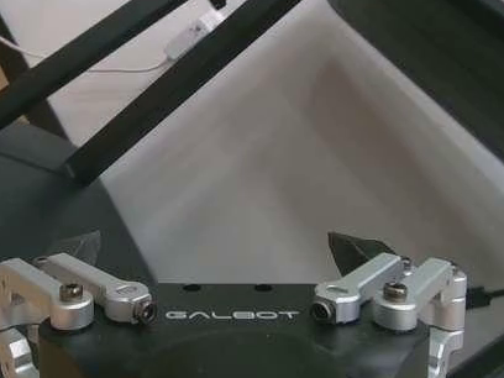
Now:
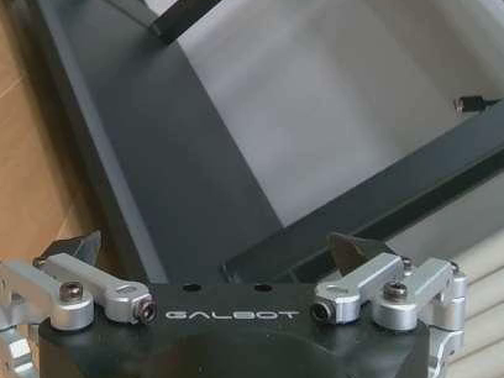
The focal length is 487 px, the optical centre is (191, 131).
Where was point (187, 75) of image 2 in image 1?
[109, 227]
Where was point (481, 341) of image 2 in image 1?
out of view
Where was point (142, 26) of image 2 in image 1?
[48, 172]
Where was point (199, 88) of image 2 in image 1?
[126, 240]
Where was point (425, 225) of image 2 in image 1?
out of view
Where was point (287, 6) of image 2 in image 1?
[227, 135]
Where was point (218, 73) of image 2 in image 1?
[149, 215]
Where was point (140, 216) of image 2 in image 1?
out of view
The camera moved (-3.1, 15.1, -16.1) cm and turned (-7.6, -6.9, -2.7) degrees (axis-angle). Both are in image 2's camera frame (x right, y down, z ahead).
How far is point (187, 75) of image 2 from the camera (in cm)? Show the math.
Same point in image 1: (109, 227)
Lens distortion: small
With the camera's turn undone = (109, 227) rotated by (7.6, 6.9, 2.7) degrees = (167, 158)
Shift in y = 158 − 75 = 83 px
Pixels from centre = 158 − 131 = 27 px
Depth = (focal length × move down − pixels from centre × move ahead) / shift = (487 × 15.1 − 27 × (-16.1)) / 83 = (7353.7 − (-434.7)) / 83 = 7788.4 / 83 = 93.8 cm
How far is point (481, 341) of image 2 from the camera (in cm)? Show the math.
Same point in image 1: out of view, so can't triangulate
Depth by eye ≈ 56.3 cm
